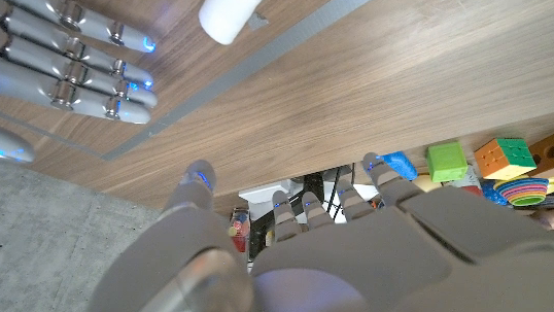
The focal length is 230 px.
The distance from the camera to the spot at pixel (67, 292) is 52.9 cm.
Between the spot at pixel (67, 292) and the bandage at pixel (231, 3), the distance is 71.1 cm.
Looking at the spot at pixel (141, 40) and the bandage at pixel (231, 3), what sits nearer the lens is the bandage at pixel (231, 3).
